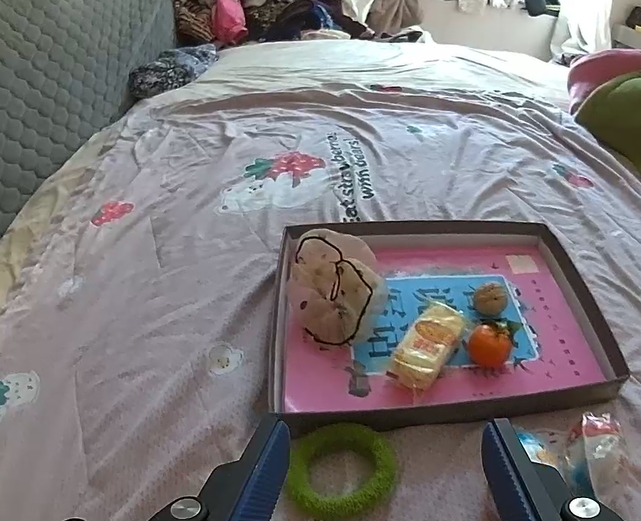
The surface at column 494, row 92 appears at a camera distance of 88.3 centimeters.
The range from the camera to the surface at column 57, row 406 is 30.4 centimeters.
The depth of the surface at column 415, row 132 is 67.3 centimeters.
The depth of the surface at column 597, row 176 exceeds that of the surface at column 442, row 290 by 17.0 centimeters.
